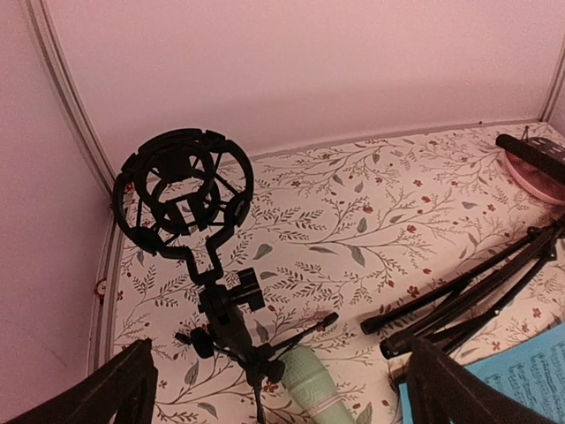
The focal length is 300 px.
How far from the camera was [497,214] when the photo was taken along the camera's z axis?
1.378 feet

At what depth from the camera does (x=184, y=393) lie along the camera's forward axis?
28.1 centimetres

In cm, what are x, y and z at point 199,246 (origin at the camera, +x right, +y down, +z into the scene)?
(-11.6, 5.5, 42.5)

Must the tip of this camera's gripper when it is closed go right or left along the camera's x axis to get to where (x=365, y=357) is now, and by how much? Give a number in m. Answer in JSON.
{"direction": "right", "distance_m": 0.095}

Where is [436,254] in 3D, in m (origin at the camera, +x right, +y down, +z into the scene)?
(0.220, 0.065, 0.382)

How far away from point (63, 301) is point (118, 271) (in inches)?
3.96

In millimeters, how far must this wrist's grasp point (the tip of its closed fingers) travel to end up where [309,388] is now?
196

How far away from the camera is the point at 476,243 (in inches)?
15.26

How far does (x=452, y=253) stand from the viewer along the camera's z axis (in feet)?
1.25

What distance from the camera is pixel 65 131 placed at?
409 millimetres

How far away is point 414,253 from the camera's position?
38.8 centimetres

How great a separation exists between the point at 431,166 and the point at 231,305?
487mm

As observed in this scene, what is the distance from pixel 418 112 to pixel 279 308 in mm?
508

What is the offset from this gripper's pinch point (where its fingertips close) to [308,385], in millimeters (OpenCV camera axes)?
(27, 115, 156)

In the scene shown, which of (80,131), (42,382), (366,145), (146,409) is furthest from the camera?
(366,145)

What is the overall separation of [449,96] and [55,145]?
2.537 feet

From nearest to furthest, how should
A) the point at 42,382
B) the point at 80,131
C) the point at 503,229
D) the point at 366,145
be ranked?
the point at 42,382 < the point at 503,229 < the point at 80,131 < the point at 366,145

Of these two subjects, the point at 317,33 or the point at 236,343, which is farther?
the point at 317,33

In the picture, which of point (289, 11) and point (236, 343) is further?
point (289, 11)

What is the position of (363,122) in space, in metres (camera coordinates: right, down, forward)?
(0.170, -0.176, 0.583)

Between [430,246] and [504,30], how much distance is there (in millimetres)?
542

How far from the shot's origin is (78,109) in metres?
0.42

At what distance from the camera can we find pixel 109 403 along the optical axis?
2.40 inches

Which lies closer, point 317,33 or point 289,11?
point 289,11

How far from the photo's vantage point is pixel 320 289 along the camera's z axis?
36.6 centimetres

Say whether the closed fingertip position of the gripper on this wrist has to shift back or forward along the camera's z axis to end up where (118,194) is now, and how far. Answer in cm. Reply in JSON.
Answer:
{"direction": "forward", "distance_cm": 8.6}

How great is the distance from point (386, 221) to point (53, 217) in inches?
19.45
